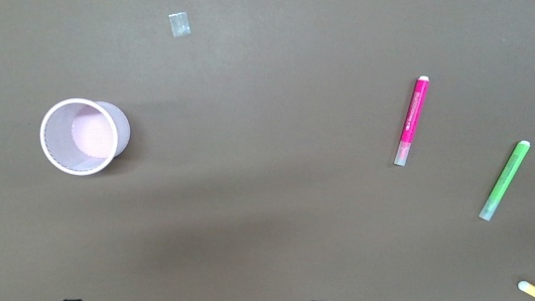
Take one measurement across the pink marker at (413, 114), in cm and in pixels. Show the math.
Physical span ≈ 13.1 cm
Opposite edges: (399, 165), (424, 76)
Span in pixels = √((424 − 399)² + (165 − 76)²) = 92 px
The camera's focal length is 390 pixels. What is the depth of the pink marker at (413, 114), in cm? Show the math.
Distance = focal length × physical span / span in pixels = 390 × 13.1 / 92 = 55.5 cm
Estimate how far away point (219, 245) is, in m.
0.58
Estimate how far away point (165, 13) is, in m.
0.52
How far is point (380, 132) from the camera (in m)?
0.56
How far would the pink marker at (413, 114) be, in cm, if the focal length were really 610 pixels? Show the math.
Distance = focal length × physical span / span in pixels = 610 × 13.1 / 92 = 86.9 cm
